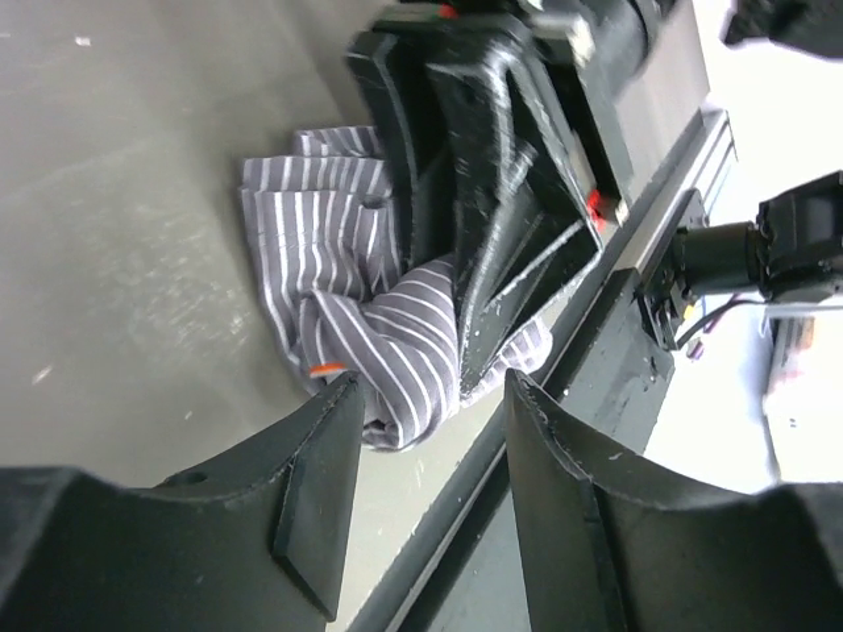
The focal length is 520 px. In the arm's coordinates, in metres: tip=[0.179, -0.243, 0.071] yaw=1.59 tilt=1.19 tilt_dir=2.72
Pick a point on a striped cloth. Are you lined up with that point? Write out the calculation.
Striped cloth: at (344, 310)
Going straight down, the gripper lands at: (394, 382)
Offset right in the image ≈ -0.007 m
Offset up in the image ≈ 0.024 m
Image right, in the arm's axes = (cos(yaw), sin(yaw)) = (cos(1.59), sin(1.59)) = (-0.019, 1.000)
Image up, in the arm's axes = (-sin(yaw), cos(yaw)) = (-1.000, -0.019)
Move = offset right × image right + offset up × image up = -0.007 × (-0.019, 1.000) + 0.024 × (-1.000, -0.019) = (-0.024, -0.007) m
Target = tip + move = (0.179, -0.243) + (-0.024, -0.007) = (0.155, -0.250) m
Length of the move = √((-0.024)² + (-0.007)²) = 0.025 m
Lined up (within 0.02 m)? 0.025 ≥ 0.02, so no
